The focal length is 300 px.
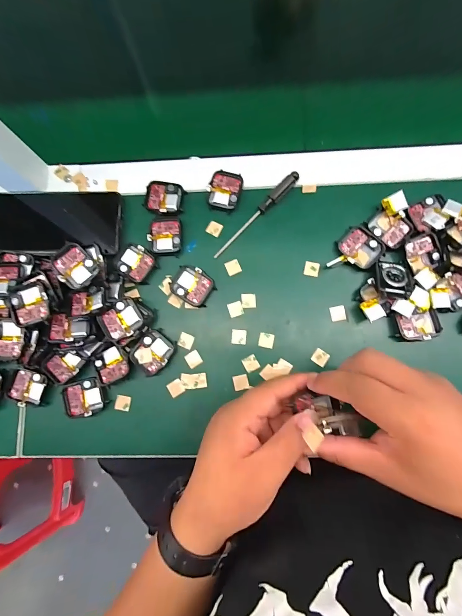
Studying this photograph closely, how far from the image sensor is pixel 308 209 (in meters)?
0.34

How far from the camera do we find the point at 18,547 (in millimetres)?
758

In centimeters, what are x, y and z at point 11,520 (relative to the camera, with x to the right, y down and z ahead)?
(-74.5, 72.0, 101.2)

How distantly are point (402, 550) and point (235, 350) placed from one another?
0.21 m

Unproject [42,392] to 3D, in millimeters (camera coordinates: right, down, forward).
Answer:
(-207, 92, 328)

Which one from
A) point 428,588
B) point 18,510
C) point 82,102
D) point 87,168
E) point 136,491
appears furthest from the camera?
point 18,510

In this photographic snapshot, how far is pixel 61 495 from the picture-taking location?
882 millimetres

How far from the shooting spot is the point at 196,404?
323 mm

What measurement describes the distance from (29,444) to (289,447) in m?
0.29

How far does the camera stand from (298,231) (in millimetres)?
341

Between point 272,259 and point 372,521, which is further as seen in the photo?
point 272,259

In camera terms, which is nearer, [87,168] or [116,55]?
[87,168]

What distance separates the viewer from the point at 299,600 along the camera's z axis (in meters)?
0.20

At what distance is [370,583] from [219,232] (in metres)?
0.33

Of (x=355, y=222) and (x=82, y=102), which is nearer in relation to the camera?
(x=355, y=222)

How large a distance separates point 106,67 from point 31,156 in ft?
1.39

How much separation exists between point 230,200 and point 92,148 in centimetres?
45.3

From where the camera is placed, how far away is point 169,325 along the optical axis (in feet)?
1.10

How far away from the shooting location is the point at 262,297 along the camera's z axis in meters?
0.34

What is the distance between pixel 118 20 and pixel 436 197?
0.69 m

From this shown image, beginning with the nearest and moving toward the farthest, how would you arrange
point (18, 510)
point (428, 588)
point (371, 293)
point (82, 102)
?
point (428, 588) < point (371, 293) < point (82, 102) < point (18, 510)

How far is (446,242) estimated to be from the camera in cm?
31.3

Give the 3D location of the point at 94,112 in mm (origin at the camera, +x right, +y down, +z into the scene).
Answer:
(-281, -404, 615)
